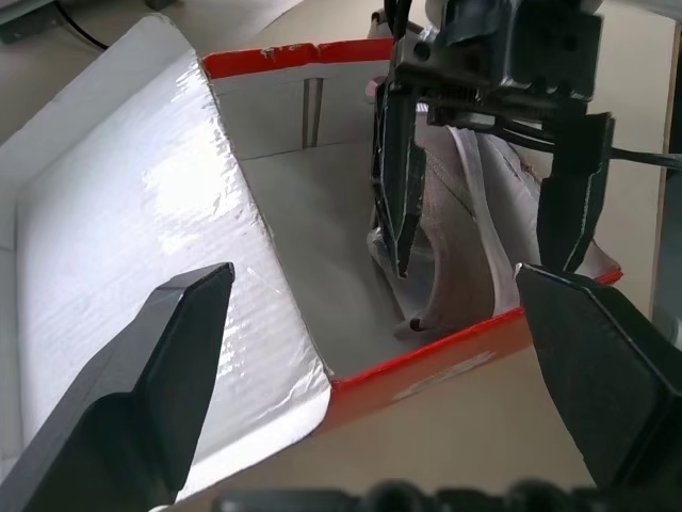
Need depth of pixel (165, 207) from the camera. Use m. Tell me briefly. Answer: I'd estimate 0.187 metres.
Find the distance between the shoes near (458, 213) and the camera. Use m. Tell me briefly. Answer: Close to 0.225 metres.
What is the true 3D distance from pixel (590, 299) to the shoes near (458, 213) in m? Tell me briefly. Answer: 0.151 metres
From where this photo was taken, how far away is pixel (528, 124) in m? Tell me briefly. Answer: Looks like 0.185 metres.
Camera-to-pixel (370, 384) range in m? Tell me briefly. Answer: It's 0.149 metres away.
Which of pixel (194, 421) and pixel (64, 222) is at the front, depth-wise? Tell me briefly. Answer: Pixel (194, 421), by the look of it.
